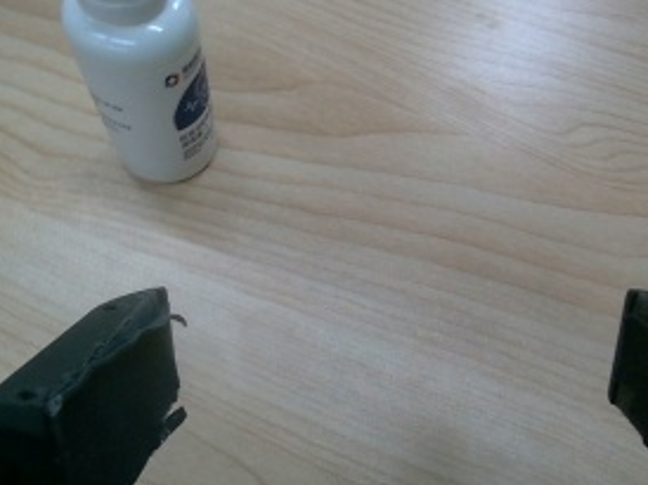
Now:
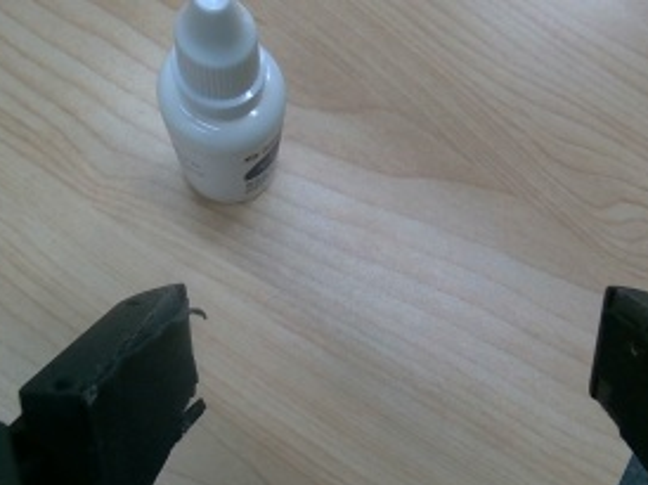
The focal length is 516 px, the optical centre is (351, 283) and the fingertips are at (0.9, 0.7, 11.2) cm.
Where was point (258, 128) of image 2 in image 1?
[175, 33]
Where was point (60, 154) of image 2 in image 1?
out of view
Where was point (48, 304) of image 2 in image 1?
out of view
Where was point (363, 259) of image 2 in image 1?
[324, 215]
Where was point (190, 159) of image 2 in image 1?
[110, 101]
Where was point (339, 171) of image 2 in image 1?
[283, 140]
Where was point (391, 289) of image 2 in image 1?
[362, 240]
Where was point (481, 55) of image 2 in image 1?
[402, 28]
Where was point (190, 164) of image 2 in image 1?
[112, 111]
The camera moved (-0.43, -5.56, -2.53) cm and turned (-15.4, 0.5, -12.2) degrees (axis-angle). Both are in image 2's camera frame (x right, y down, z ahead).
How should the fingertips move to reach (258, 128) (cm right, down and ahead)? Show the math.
In image 1: (175, 33)
Lens distortion: small
Corrected for the turn = (175, 33) rotated by (15.4, -0.5, 12.2) degrees = (218, -212)
Shift in y = -212 - 128 = -340 px
Pixels from centre = -212 - 283 = -495 px
Depth = (focal length * move down - pixels from centre * move ahead) / shift = (516 * (-5.56) - (-495) * (-2.53)) / (-340) = (-2868.96 - 1252.35) / (-340) = -4121.31 / (-340) = 12.1 cm
Right of the camera = (x - centre x) * depth / focal length = (258 - 351) * 12.1 / 516 = -2.2 cm
Down from the camera = (y - centre y) * depth / focal length = (128 - 283) * 12.1 / 516 = -3.6 cm
Offset = (right, down, depth) - fingertips = (-2.2, -3.6, 12.1) - (0.9, 0.7, 11.2) = (-3.1, -4.3, 0.9) cm
Between the fingers? no
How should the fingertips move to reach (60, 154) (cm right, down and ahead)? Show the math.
In image 1: out of view, so can't triangulate
Estimated depth ≈ 15.9 cm
Right of the camera = (x - centre x) * depth / focal length = (60 - 351) * 15.9 / 516 = -9.0 cm
Down from the camera = (y - centre y) * depth / focal length = (154 - 283) * 15.9 / 516 = -4.0 cm
Offset = (right, down, depth) - fingertips = (-9.0, -4.0, 15.9) - (0.9, 0.7, 11.2) = (-9.9, -4.7, 4.7) cm
Between the fingers? no
